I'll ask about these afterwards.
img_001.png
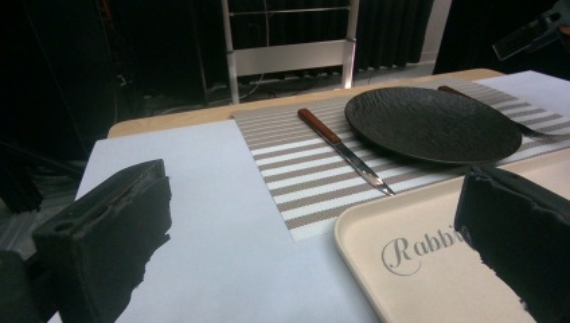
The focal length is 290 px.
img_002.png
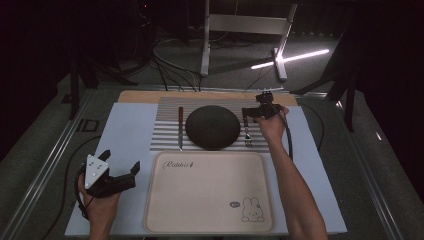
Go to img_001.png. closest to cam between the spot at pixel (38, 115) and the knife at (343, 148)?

the knife at (343, 148)

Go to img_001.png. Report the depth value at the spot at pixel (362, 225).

approx. 253 millimeters

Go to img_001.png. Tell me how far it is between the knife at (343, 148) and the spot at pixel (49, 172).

approx. 1471 millimeters

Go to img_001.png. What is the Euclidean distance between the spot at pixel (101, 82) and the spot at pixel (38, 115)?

approx. 256 millimeters

